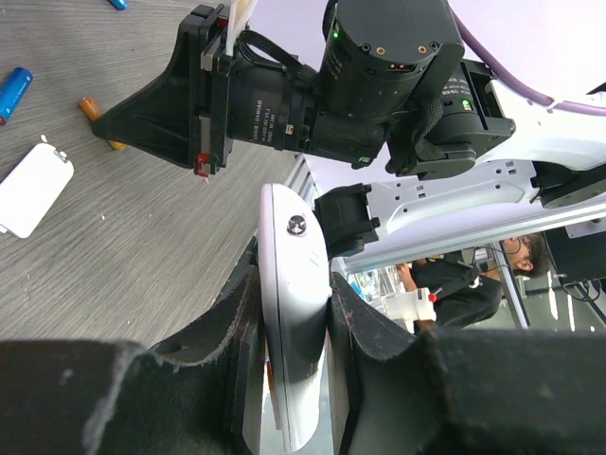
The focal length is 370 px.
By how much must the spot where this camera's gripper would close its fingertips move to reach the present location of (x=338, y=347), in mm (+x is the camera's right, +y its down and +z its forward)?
(12, 10, -61)

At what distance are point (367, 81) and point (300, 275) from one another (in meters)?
0.131

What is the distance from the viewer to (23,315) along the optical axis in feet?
0.651

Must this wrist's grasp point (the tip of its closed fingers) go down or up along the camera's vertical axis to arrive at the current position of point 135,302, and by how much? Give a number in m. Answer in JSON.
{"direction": "down", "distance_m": 0.036}

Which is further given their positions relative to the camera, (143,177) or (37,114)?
(143,177)

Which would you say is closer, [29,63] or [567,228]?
[29,63]

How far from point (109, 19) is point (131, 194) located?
0.164 m

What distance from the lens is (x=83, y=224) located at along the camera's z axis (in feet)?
0.816

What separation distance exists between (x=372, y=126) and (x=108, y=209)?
0.198 meters

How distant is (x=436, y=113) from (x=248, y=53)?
0.125 metres

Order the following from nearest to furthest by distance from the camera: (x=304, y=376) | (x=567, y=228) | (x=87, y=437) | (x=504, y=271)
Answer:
(x=87, y=437) < (x=304, y=376) < (x=567, y=228) < (x=504, y=271)

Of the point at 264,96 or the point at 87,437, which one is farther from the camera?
the point at 264,96

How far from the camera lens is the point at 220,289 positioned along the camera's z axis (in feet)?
1.259

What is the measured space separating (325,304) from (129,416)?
0.251 feet

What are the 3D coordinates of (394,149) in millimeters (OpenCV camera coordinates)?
(66, -58, 269)

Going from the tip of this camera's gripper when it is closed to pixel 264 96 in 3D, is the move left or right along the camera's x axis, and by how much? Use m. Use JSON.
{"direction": "left", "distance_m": 0.022}

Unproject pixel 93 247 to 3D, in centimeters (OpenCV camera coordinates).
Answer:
(-14.4, 1.2, 25.1)

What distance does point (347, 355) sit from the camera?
7.3 centimetres

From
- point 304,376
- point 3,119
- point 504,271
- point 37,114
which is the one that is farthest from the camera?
point 504,271

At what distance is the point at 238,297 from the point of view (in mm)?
110

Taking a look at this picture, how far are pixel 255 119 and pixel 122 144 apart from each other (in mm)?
125

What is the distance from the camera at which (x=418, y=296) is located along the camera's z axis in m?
1.013

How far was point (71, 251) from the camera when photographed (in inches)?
9.24

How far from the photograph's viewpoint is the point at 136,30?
0.359 m

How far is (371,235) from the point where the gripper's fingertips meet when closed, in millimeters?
337

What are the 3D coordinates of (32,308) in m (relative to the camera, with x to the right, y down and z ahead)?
(-0.151, 0.044, 0.204)

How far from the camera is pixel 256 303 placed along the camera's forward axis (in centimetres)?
10.8
